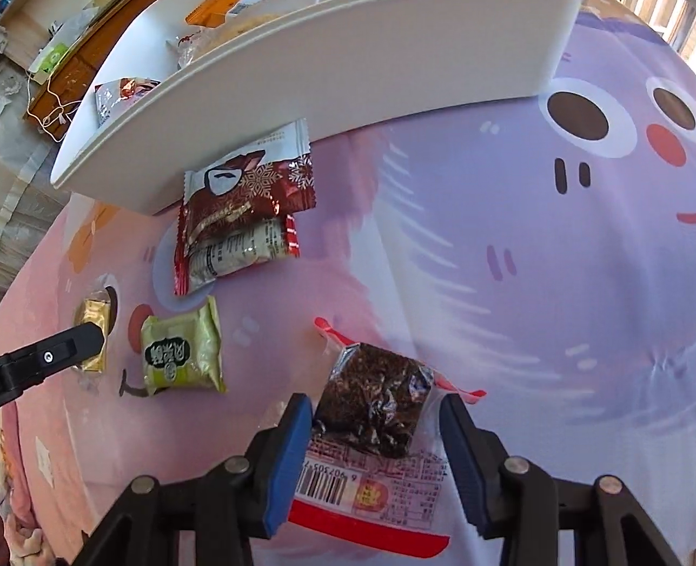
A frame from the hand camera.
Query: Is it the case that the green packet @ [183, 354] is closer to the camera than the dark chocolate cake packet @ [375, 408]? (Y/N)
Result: N
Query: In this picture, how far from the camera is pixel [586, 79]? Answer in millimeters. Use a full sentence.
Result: In camera coordinates, pixel [586, 79] has a depth of 145 mm.
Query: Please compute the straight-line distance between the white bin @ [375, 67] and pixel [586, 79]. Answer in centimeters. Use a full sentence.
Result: Between the white bin @ [375, 67] and pixel [586, 79], the distance is 14.8 cm.
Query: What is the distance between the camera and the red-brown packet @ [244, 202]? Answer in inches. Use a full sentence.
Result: The red-brown packet @ [244, 202] is at a depth of 5.7 in.
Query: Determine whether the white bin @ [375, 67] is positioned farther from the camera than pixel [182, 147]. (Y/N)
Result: N
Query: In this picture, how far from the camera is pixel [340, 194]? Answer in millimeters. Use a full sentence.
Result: Looking through the camera, pixel [340, 194] is about 166 mm away.
